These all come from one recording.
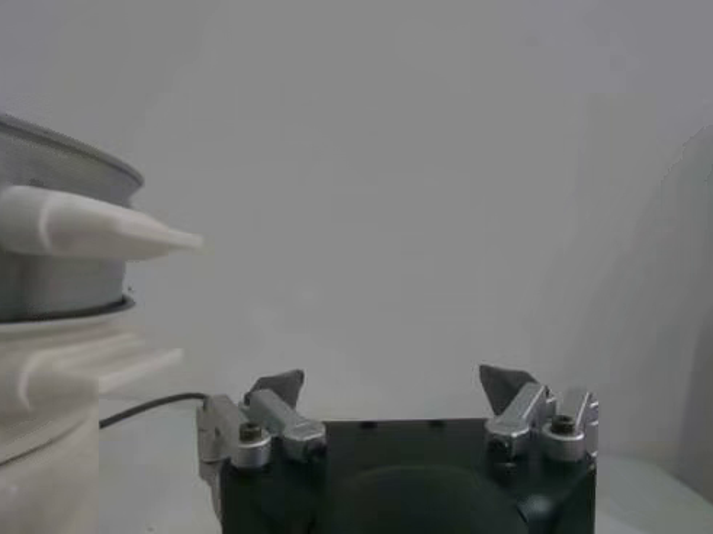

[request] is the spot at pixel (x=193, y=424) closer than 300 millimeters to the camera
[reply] nope
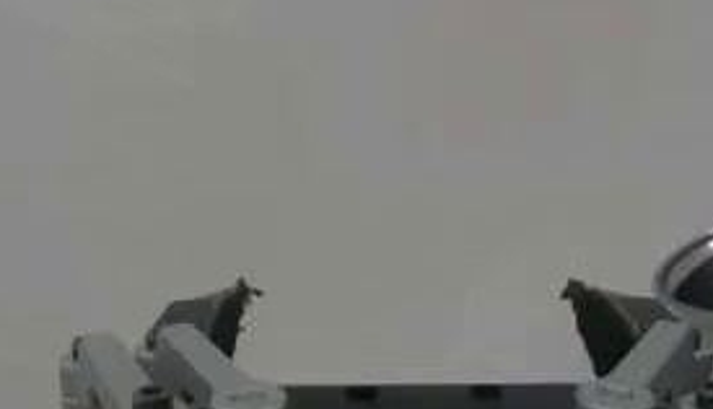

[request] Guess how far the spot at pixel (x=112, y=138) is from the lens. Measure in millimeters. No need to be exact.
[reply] 667 millimeters
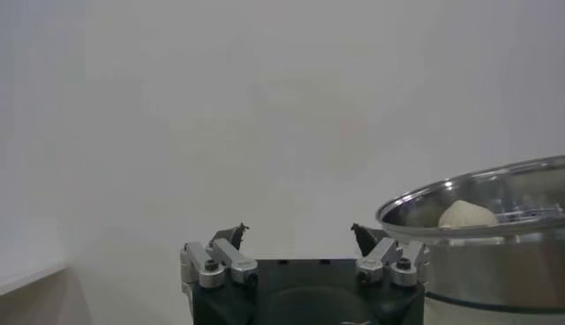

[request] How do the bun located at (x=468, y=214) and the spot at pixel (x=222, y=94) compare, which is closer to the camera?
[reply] the bun located at (x=468, y=214)
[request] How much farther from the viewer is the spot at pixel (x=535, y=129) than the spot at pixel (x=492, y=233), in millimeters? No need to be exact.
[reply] 432 millimeters
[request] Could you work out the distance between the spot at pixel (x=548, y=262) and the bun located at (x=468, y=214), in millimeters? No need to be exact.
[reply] 187 millimeters
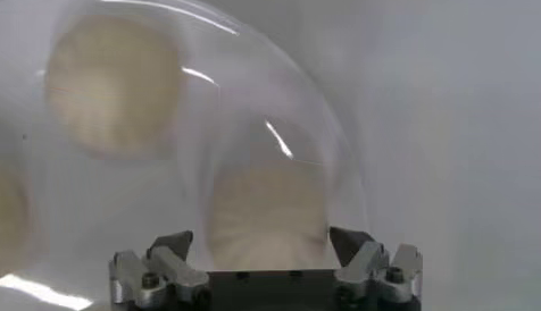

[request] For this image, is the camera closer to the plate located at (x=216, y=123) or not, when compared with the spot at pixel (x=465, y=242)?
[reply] yep
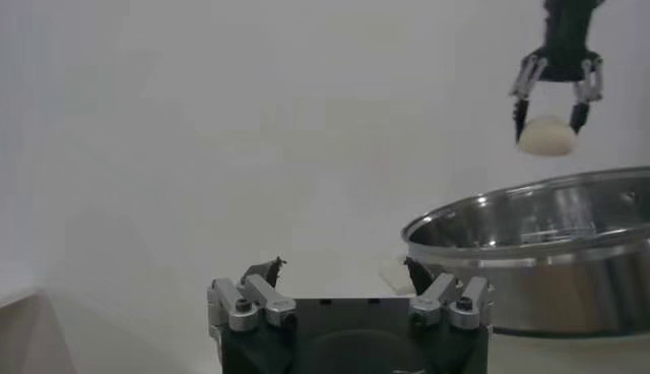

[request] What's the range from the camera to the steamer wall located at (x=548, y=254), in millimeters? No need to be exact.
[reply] 245 millimeters
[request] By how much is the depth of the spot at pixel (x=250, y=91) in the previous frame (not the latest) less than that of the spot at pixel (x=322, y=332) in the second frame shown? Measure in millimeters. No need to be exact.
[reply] 422 millimeters
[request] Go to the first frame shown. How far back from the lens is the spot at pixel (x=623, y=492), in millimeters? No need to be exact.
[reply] 452 millimeters
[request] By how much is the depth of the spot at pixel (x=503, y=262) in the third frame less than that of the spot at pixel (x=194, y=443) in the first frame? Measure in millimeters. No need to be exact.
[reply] 230 millimeters
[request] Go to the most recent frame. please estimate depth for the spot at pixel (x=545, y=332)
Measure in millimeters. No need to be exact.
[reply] 253 millimeters
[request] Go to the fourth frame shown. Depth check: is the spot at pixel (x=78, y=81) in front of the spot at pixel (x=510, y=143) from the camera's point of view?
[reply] yep
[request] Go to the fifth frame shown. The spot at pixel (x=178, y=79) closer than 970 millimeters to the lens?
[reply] yep
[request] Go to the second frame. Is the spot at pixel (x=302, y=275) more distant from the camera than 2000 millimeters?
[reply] nope
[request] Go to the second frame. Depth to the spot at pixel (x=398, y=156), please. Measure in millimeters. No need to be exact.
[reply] 665 millimeters
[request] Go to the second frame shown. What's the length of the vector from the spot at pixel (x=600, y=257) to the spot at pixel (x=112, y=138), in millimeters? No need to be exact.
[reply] 392 millimeters
